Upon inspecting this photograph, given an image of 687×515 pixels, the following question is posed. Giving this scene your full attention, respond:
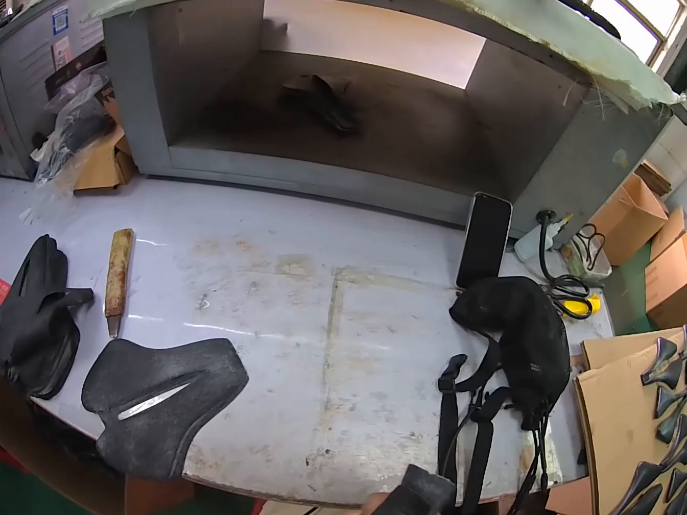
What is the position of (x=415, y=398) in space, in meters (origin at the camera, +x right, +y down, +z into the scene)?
(0.092, 0.184, 0.376)

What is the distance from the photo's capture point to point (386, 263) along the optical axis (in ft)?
1.621

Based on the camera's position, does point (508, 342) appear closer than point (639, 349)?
Yes

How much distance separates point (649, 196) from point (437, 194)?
2.709m

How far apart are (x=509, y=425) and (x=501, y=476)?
7.9cm

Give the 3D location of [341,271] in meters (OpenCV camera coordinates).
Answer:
(-0.002, 0.021, 0.474)

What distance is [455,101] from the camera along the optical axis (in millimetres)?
722

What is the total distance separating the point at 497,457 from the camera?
1.086ft

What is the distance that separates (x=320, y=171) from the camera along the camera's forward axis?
499 mm

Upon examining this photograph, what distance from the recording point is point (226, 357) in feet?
1.211

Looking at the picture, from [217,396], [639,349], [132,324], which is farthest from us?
[639,349]

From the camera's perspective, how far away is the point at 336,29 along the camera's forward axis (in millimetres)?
693

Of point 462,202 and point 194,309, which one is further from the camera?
point 462,202

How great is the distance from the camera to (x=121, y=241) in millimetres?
422

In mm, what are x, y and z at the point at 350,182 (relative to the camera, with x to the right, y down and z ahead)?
(10, -122, 507)

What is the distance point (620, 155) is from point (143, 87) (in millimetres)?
761

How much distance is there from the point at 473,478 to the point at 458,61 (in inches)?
37.64

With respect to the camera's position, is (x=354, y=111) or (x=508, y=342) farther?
(x=354, y=111)

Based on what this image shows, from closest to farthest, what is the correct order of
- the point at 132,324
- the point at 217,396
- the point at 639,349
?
1. the point at 217,396
2. the point at 132,324
3. the point at 639,349

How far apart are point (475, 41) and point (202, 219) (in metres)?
0.825

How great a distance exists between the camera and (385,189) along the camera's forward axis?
509 millimetres

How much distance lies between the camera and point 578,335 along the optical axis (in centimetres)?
47.0

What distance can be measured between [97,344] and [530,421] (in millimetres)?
625
